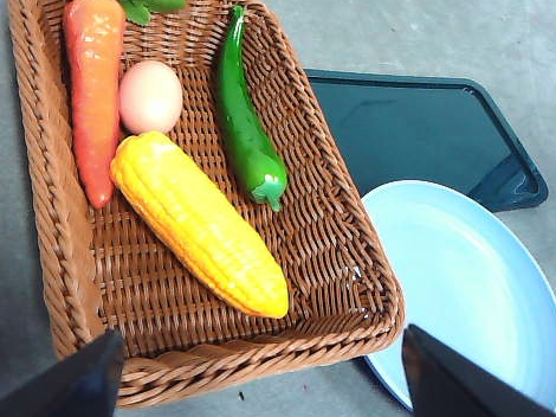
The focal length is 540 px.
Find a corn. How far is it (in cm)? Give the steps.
Location: (198, 223)
Edge pixels: (122, 141), (283, 316)
Size in the image = sqrt((283 - 122)**2 + (316 - 141)**2) = 238 px
Real size ~ 14.0 cm
Distance = focal length * real size / size in the image = 540 * 14.0 / 238 = 31.8 cm
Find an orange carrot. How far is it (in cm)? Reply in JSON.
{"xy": [94, 83], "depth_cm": 33.8}
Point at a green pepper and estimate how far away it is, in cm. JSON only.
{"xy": [247, 128], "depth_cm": 38.6}
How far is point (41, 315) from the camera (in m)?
0.300
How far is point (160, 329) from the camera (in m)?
0.311
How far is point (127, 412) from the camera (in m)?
0.292
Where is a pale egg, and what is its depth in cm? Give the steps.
Location: (150, 95)
Edge pixels: (120, 97), (182, 97)
Size in the image = 182 - 120 = 62 px
Real size ~ 4.1 cm
Distance = focal length * real size / size in the image = 540 * 4.1 / 62 = 35.7 cm
